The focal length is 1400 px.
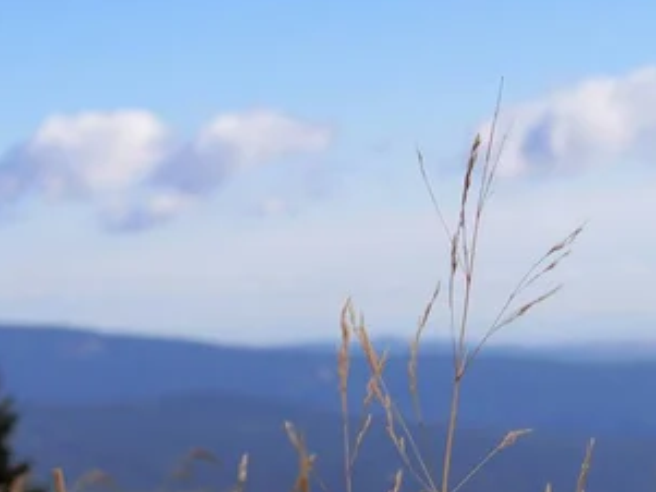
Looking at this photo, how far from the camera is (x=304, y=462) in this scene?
103cm

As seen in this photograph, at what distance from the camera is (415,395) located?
4.01ft

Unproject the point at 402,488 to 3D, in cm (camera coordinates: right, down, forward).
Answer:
(7, 23, 130)

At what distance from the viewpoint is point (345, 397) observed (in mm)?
1166

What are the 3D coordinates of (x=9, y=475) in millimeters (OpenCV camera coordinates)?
(-2161, 1564, 9536)

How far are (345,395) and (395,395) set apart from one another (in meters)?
0.18

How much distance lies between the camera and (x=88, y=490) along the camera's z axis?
4.43 metres

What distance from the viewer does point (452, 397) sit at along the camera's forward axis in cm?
129

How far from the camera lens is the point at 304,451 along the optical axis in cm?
105

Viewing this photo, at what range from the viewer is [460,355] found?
1.27 meters

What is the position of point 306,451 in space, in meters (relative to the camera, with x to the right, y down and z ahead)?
(-0.02, 0.16, 1.06)

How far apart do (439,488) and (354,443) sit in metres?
0.09

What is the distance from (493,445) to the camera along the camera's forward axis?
132cm

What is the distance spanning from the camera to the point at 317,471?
1130mm
